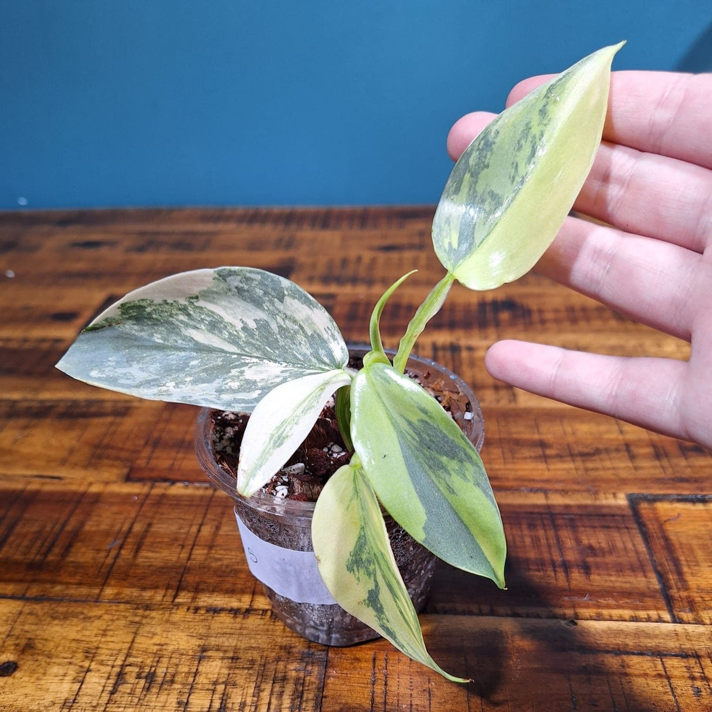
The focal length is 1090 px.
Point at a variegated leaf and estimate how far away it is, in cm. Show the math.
Position in the image: (209, 339)
Opposite edges: (65, 355), (336, 329)
Span in the image = sqrt((336 - 65)^2 + (355 - 329)^2) = 272 px
Real span: about 6.7 cm
Depth = focal length * real span / span in the image = 1090 * 6.7 / 272 = 26.8 cm
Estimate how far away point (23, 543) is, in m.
0.33
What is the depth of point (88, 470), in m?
0.36
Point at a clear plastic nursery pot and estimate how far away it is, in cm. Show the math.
Position in the image: (293, 529)
Opposite edges: (265, 593), (468, 386)
Span in the image = sqrt((468 - 265)^2 + (593 - 386)^2) = 290 px
Real span: about 7.7 cm
Depth = focal length * real span / span in the image = 1090 * 7.7 / 290 = 28.9 cm
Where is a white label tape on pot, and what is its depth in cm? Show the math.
Position in the image: (284, 569)
Opposite edges: (235, 518), (335, 602)
Span in the image = sqrt((335 - 235)^2 + (602 - 518)^2) = 131 px
Real span: about 3.4 cm
Depth = focal length * real span / span in the image = 1090 * 3.4 / 131 = 28.3 cm
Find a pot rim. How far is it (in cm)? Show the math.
Position in the image: (308, 506)
Opposite edges: (208, 478), (473, 393)
Span in the image = sqrt((473 - 208)^2 + (478 - 393)^2) = 278 px
Real span: about 7.2 cm
Depth = focal length * real span / span in the image = 1090 * 7.2 / 278 = 28.2 cm
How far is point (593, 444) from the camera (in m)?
0.36
